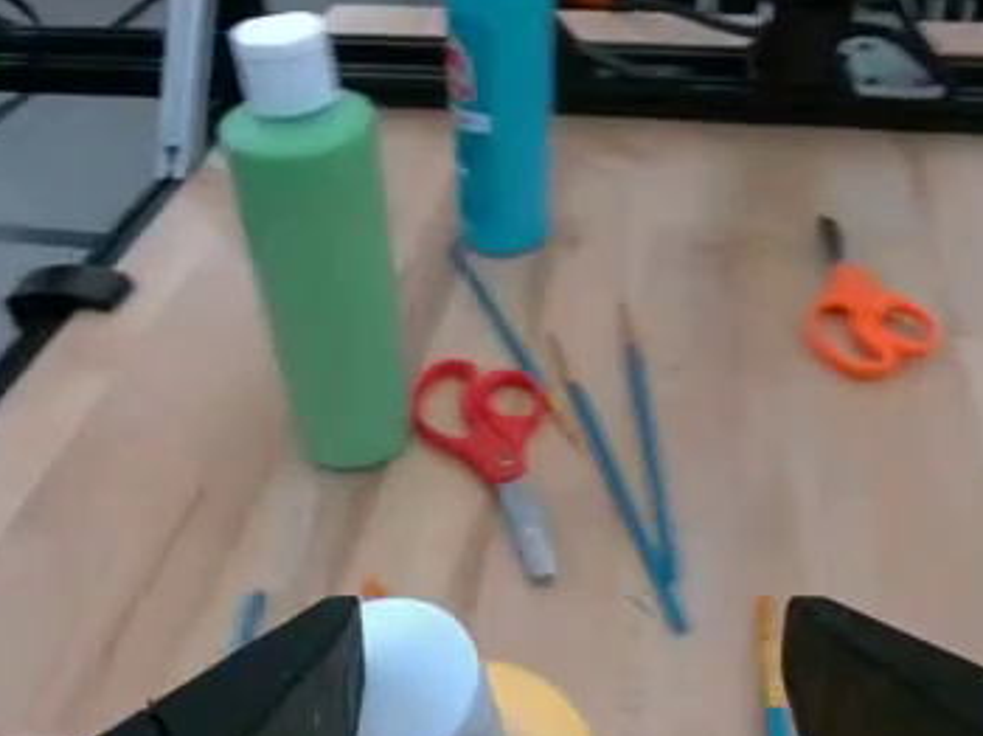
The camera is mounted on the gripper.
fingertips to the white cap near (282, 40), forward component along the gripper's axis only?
~19 centimeters

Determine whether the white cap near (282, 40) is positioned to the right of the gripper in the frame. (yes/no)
no

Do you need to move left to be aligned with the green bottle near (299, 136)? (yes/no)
yes

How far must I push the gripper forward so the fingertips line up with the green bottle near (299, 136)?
~20 centimeters

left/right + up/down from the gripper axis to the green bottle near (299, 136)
left: 7 centimeters / up: 6 centimeters

